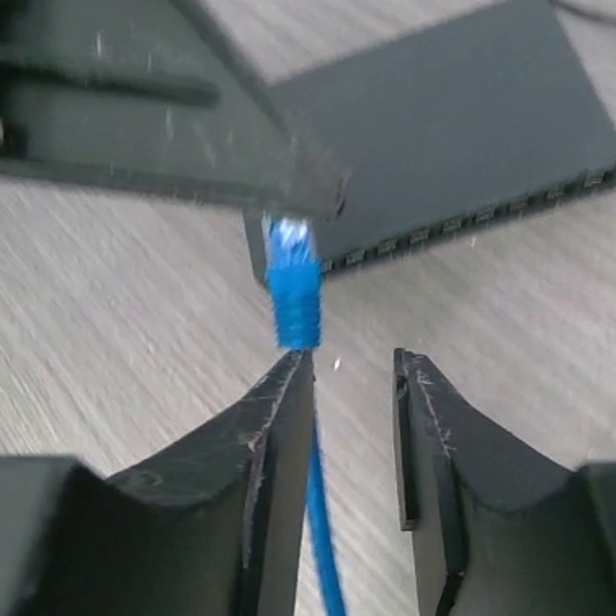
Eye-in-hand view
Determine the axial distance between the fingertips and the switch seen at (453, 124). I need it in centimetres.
14.8 cm.
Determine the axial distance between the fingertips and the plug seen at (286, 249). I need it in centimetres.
2.7 cm.
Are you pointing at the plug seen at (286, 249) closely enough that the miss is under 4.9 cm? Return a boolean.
True
